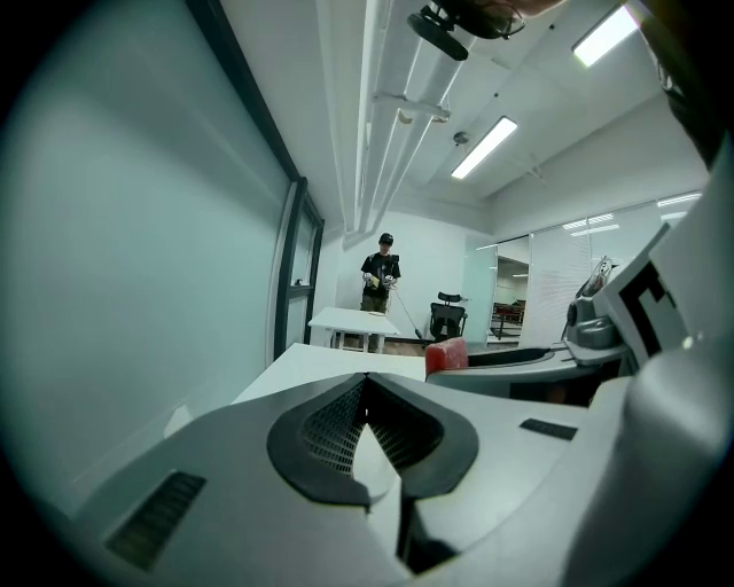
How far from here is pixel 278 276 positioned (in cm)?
116.7

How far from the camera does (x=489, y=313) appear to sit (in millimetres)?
3375

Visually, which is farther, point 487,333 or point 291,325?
point 487,333

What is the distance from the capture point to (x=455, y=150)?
7.021 ft

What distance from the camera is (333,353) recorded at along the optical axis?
63.0cm

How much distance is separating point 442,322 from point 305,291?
84.62 inches

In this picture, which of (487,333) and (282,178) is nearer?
(282,178)

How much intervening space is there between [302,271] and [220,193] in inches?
52.69

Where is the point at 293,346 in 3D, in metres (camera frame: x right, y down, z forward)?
(-0.273, 0.207, 0.619)

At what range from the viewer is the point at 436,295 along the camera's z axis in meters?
3.288

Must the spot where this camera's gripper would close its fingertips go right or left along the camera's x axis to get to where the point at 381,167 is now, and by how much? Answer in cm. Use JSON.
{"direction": "right", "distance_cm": 13.1}

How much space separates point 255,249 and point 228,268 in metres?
0.240

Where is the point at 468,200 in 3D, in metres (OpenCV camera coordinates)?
(2.344, -2.097, 3.297)

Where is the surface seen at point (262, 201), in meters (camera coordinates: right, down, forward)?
(-0.583, -0.524, 0.838)

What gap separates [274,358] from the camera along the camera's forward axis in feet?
3.985

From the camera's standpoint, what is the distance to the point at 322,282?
85.39 inches

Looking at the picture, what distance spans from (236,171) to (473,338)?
14.295 feet

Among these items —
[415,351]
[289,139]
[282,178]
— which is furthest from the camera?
[415,351]

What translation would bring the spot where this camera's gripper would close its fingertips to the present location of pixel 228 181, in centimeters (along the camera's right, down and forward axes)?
(-57.8, -52.2, 43.4)

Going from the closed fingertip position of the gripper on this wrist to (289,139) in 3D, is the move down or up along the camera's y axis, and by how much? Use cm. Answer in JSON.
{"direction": "up", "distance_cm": 91.1}

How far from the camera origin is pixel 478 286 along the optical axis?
3.340m

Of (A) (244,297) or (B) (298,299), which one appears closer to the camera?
(A) (244,297)

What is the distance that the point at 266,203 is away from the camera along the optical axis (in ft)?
2.917

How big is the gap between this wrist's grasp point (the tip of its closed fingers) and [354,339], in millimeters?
2949

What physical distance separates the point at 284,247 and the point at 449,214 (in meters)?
3.427

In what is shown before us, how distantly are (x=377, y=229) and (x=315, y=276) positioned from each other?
5.517 feet

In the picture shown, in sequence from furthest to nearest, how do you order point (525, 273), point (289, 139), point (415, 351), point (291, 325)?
point (525, 273) > point (415, 351) > point (291, 325) > point (289, 139)
